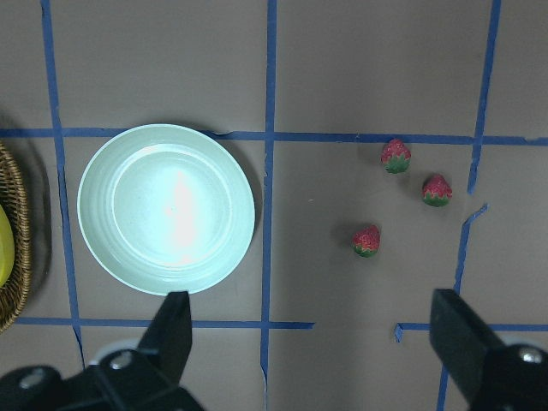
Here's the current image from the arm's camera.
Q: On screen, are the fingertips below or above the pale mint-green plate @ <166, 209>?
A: below
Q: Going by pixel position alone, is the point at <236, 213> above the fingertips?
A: yes
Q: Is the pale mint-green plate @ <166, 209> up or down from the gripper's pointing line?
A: down
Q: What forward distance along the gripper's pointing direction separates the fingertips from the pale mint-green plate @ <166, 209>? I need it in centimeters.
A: 29.7
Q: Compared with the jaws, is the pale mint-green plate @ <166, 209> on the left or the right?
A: left
